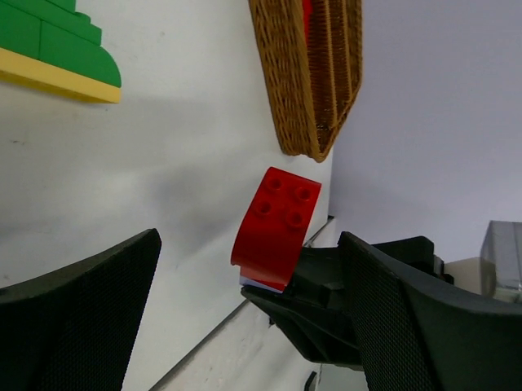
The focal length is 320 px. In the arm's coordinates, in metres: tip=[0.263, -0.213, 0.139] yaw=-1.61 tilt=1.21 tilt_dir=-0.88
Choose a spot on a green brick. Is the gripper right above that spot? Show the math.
Green brick: pixel (19, 26)
Where the gripper would land: (75, 204)
Error right in the picture ≈ -0.038 m
Error up in the picture ≈ 0.093 m
Picture right, in the arm's axes = (cos(yaw), sin(yaw)) = (cos(-1.61), sin(-1.61)) = (-0.039, -0.999)
Picture up, in the arm's axes = (-sin(yaw), cos(yaw)) = (0.999, -0.039)
Move = error right × picture right + error up × picture up = -0.038 × (-0.039, -0.999) + 0.093 × (0.999, -0.039) = (0.094, 0.034) m
Goal = tip + move = (0.263, -0.213) + (0.094, 0.034) = (0.357, -0.179) m
Distance to move = √(0.094² + 0.034²) = 0.100 m
Lined up (within 0.02 m)? 0.100 ≥ 0.02, so no
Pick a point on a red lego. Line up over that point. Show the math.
Red lego: pixel (274, 226)
Where the gripper would land: (75, 204)
Error right in the picture ≈ 0.016 m
Error up in the picture ≈ 0.002 m
Picture right, in the arm's axes = (cos(yaw), sin(yaw)) = (cos(-1.61), sin(-1.61)) = (-0.039, -0.999)
Picture up, in the arm's axes = (-sin(yaw), cos(yaw)) = (0.999, -0.039)
Move = error right × picture right + error up × picture up = 0.016 × (-0.039, -0.999) + 0.002 × (0.999, -0.039) = (0.001, -0.016) m
Goal = tip + move = (0.263, -0.213) + (0.001, -0.016) = (0.264, -0.229) m
Distance to move = √(0.001² + (-0.016)²) = 0.016 m
Lined up before moving (within 0.02 m)? 0.016 < 0.02, so yes
